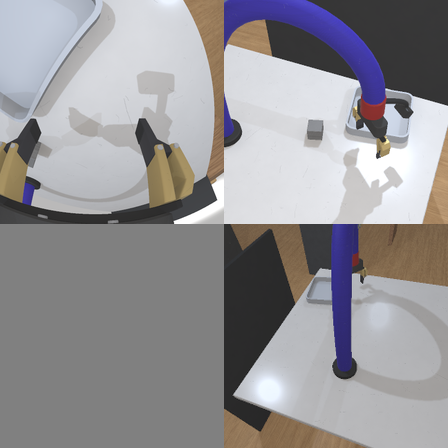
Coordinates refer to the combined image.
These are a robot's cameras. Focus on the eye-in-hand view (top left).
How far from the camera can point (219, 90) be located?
4.120ft

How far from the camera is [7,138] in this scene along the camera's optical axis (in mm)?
183

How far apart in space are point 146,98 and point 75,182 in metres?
0.322

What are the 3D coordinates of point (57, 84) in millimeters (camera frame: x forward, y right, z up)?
(138, -67, 35)

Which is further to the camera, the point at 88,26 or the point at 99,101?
the point at 99,101

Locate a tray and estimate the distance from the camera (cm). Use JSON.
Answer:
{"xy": [18, 48], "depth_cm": 9.8}

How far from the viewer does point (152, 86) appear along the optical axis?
155 mm

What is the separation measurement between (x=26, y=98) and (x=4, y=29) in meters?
0.103

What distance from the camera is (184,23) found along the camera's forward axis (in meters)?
0.106

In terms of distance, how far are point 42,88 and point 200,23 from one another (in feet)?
4.792

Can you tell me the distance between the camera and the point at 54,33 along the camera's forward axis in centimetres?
9.9

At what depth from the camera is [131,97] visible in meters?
0.163

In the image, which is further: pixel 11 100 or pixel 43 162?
pixel 43 162

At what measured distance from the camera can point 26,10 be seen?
0.075 m

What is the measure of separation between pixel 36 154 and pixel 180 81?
0.261m

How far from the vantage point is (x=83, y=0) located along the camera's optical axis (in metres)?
0.083

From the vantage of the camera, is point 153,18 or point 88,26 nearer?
point 88,26

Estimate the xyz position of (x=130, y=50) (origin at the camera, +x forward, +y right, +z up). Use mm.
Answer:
(125, 22, 70)
